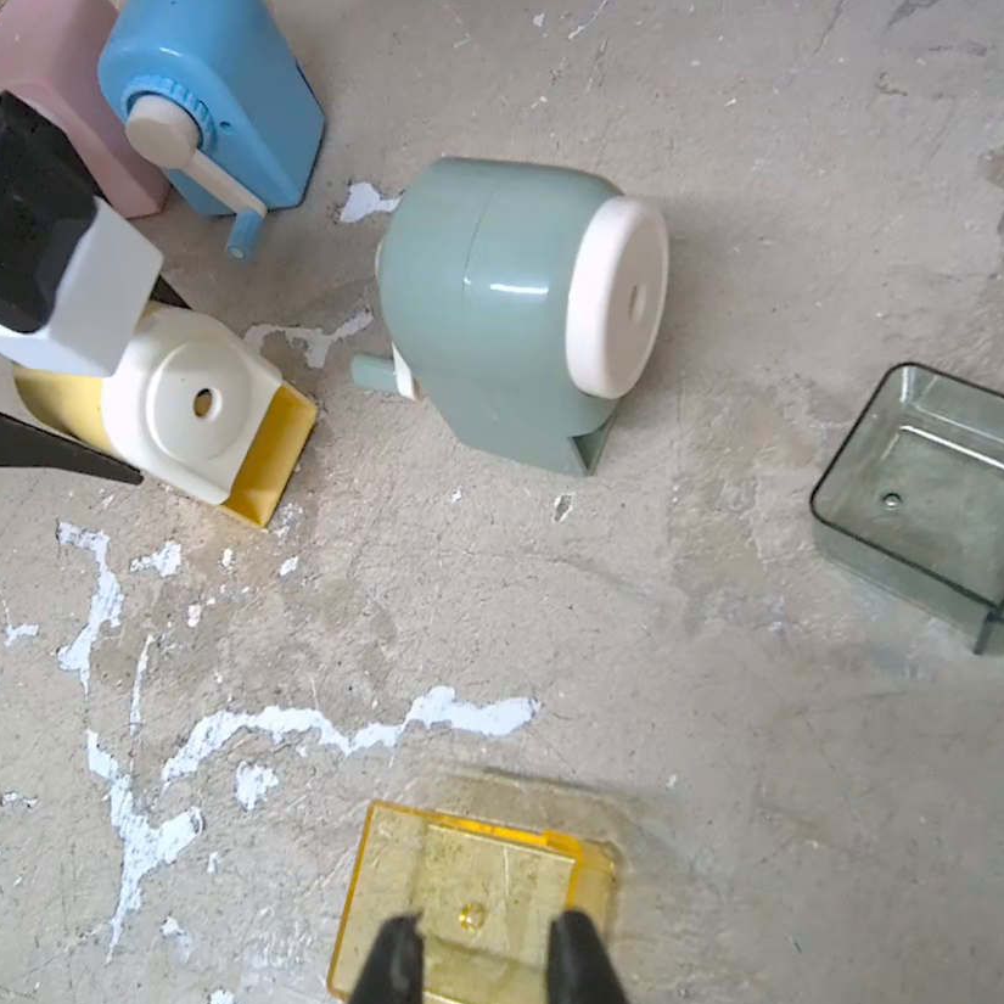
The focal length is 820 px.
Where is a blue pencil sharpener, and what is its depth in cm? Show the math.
Position in the image: (201, 77)
Edge pixels: (149, 158), (283, 36)
Size in pixels = sqrt((283 - 149)^2 + (158 - 36)^2) = 181 px
True size ≈ 7.4 cm
Distance = focal length * true size / size in pixels = 820 * 7.4 / 181 = 33.5 cm
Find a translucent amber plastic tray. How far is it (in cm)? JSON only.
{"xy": [484, 882], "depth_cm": 22.4}
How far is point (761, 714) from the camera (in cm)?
22.1
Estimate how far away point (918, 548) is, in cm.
22.5
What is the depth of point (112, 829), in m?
0.27
